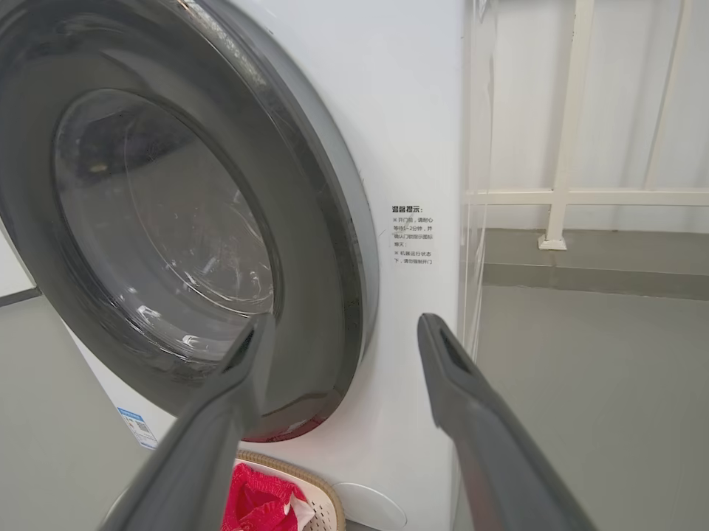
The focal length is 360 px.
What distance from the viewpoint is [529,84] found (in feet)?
3.677

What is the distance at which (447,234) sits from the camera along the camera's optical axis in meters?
0.281

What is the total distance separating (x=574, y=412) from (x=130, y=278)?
832 millimetres

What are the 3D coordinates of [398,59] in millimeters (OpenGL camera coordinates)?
(27, 132, -243)

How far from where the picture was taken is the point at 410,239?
0.292 meters

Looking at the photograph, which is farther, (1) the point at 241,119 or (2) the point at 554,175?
(2) the point at 554,175

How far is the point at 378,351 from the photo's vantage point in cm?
35.3

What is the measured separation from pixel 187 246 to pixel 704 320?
1209mm

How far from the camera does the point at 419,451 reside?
1.306 feet

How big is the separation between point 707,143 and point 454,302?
1213mm

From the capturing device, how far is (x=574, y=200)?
3.762ft

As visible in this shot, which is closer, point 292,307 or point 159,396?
point 292,307

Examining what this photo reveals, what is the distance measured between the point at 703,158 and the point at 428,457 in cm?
122.6

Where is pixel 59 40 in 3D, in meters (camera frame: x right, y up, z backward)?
(-0.238, 0.182, -0.282)

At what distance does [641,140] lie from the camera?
1.094 metres

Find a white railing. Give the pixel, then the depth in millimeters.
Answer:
(563, 198), 1132 millimeters

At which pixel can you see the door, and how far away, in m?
(321, 244), 0.270 m

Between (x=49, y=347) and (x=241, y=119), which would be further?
(x=49, y=347)

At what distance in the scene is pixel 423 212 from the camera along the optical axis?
0.280 metres
